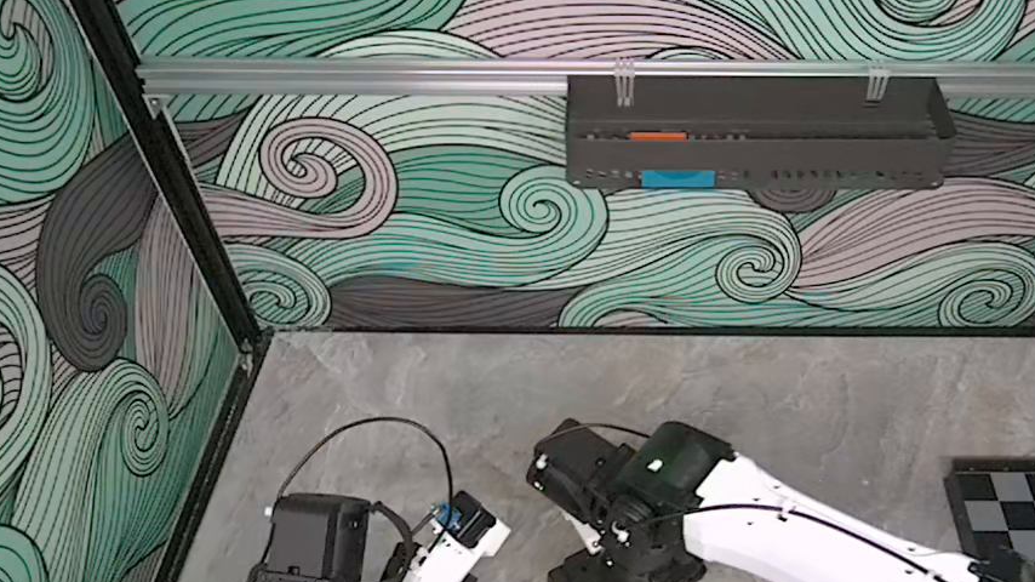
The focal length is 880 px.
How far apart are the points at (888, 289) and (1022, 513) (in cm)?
37.3
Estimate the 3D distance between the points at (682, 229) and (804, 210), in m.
0.16
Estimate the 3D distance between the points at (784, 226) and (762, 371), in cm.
19.5
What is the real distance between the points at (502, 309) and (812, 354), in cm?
43.7
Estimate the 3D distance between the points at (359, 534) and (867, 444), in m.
0.70
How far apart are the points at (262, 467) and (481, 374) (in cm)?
30.1
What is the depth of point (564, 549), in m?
1.02
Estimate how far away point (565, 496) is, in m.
0.68
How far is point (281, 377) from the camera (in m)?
1.19
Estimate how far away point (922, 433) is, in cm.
112.5
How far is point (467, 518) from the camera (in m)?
0.66
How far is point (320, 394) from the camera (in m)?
1.17
